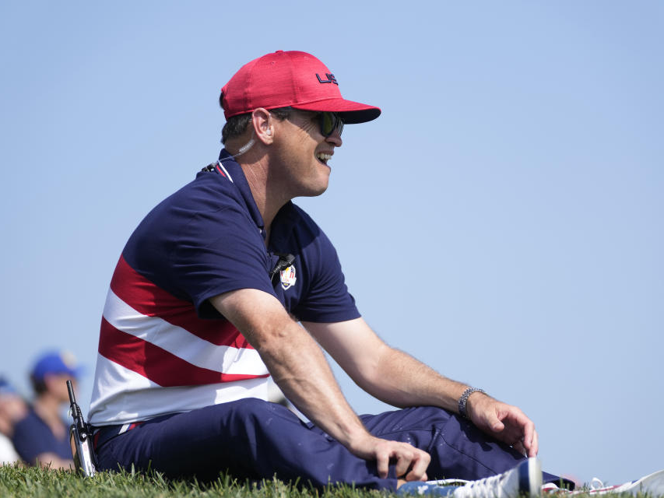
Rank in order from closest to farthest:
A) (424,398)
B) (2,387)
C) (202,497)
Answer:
(202,497)
(424,398)
(2,387)

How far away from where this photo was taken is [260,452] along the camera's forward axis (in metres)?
6.30

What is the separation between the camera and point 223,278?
6680mm

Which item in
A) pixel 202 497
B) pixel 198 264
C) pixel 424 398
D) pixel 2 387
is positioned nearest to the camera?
pixel 202 497

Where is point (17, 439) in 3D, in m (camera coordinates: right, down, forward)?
(-2.40, 1.45, 12.69)

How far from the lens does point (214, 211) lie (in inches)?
279

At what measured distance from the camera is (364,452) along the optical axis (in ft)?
20.1

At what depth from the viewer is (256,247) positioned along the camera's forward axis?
279 inches

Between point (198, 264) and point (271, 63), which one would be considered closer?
point (198, 264)

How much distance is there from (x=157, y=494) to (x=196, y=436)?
0.74 meters

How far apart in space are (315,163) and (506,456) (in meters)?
1.77

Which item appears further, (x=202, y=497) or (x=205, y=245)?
(x=205, y=245)

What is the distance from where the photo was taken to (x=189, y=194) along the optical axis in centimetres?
727

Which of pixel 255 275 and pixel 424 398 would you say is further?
pixel 424 398

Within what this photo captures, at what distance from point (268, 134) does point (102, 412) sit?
1.64 meters

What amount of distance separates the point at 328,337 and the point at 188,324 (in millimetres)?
1757

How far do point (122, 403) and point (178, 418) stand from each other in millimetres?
530

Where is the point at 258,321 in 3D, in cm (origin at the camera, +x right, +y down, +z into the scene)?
(-29, 28, 647)

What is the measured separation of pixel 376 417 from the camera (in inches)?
313

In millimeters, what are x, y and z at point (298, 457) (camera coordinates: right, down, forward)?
(-124, 772, 6165)

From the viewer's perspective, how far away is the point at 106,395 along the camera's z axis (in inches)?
284

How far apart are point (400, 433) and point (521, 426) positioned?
2.04 feet

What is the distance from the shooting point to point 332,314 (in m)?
8.79
